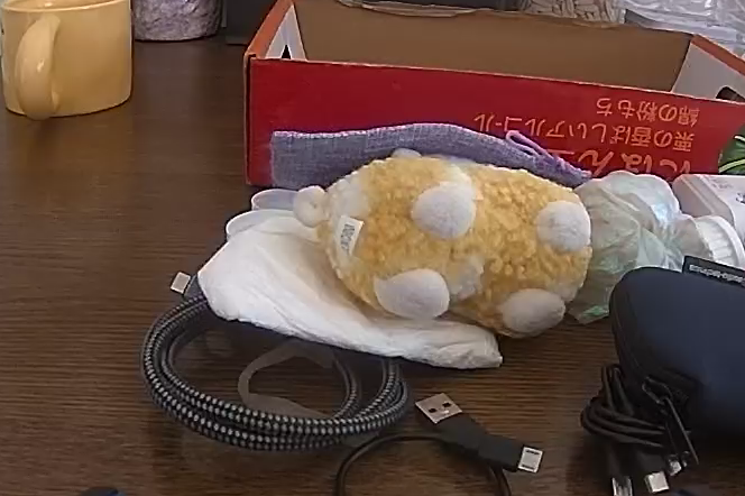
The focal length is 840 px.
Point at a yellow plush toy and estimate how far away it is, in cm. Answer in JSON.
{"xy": [425, 239], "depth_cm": 27.3}
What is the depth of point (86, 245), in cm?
36.8
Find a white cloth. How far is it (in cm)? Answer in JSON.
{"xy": [269, 274], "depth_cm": 27.4}
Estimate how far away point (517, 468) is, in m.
0.24
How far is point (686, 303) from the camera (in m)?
0.26
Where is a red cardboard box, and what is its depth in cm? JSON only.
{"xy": [613, 97], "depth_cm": 41.5}
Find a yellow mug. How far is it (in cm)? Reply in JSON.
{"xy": [64, 42], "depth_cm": 50.6}
